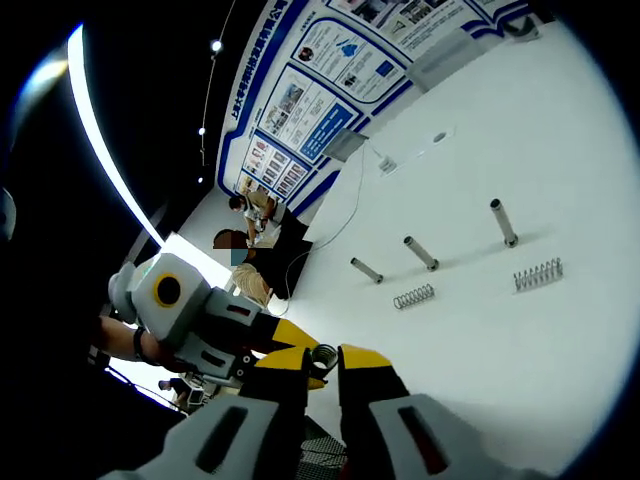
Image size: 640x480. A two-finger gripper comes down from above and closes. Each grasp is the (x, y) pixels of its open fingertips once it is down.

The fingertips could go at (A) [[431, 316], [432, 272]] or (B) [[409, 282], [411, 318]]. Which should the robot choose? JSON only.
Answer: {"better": "B", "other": "blocked"}

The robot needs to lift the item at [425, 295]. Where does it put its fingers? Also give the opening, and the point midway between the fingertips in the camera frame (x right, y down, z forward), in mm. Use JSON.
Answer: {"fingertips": [[406, 281], [416, 319]], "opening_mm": 63, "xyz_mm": [106, 63, 237]}

